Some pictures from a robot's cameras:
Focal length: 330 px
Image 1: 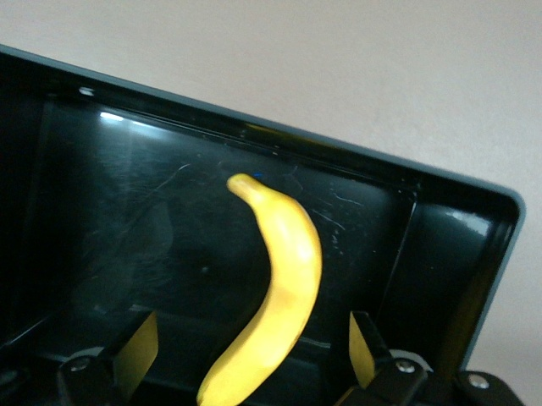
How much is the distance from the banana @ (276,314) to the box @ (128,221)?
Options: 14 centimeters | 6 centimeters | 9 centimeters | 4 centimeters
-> 14 centimeters
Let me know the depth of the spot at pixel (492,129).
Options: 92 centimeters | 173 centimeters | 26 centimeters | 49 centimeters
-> 26 centimeters
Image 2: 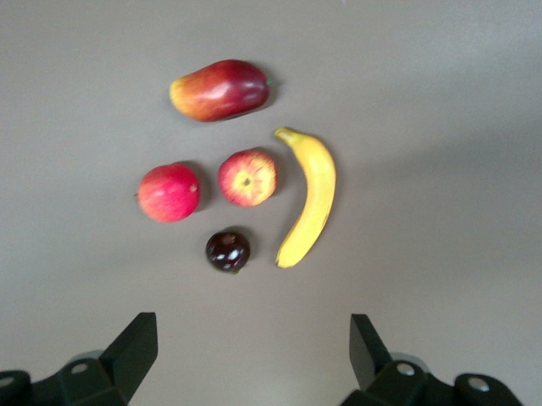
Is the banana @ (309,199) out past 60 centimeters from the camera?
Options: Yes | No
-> No
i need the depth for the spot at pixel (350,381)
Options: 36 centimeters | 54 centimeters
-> 54 centimeters
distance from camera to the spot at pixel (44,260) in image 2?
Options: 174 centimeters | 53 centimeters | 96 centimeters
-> 53 centimeters
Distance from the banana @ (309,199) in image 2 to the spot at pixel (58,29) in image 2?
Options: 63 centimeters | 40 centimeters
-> 40 centimeters
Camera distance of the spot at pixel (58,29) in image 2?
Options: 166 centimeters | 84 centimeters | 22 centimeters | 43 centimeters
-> 43 centimeters
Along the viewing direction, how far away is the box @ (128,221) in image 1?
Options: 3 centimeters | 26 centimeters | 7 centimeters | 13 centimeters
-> 26 centimeters
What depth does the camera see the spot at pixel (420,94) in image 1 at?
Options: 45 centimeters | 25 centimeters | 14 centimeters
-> 25 centimeters
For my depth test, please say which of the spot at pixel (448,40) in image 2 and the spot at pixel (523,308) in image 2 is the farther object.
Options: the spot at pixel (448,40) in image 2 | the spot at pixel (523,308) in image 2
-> the spot at pixel (523,308) in image 2
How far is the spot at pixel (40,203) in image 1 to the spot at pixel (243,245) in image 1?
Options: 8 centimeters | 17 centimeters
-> 17 centimeters
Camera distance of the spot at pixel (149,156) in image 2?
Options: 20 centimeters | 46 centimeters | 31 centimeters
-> 46 centimeters
